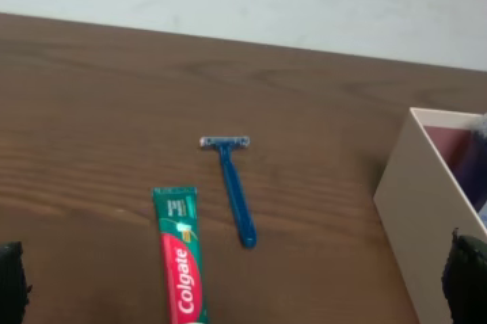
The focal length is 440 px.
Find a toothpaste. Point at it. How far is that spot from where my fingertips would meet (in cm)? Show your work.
Where the fingertips would meet: at (223, 262), depth ≈ 9.5 cm
Toothpaste: at (174, 199), depth ≈ 32.5 cm
Ahead = object depth − fingertip depth = 32.5 − 9.5 = 23.0 cm
Right of the fingertips ≈ -3.8 cm
Down from the fingertips ≈ 3.5 cm
Distance = √(ahead² + right² + down²) = √(23.0² + (-3.8)² + 3.5²) = 23.6 cm
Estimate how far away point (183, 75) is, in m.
0.52
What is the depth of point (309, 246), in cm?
32.0
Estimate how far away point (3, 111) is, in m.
0.41
